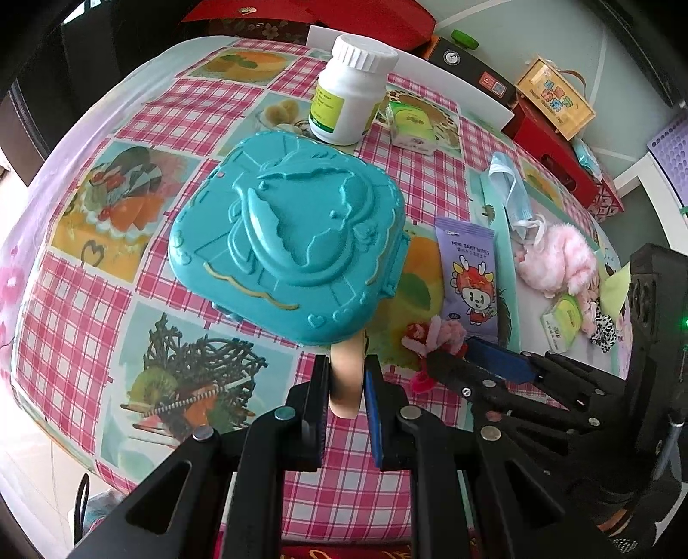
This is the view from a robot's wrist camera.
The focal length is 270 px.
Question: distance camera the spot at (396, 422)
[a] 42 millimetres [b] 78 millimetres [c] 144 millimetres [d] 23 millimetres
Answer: b

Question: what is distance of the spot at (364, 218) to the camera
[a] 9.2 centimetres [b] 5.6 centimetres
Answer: a

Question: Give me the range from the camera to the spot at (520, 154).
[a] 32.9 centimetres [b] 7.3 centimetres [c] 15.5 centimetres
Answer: a

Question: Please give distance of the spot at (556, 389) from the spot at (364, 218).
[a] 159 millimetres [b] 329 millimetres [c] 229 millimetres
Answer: a

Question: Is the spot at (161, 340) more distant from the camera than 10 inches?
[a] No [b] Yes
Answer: a

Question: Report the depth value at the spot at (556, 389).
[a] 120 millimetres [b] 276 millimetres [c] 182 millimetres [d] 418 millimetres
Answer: a

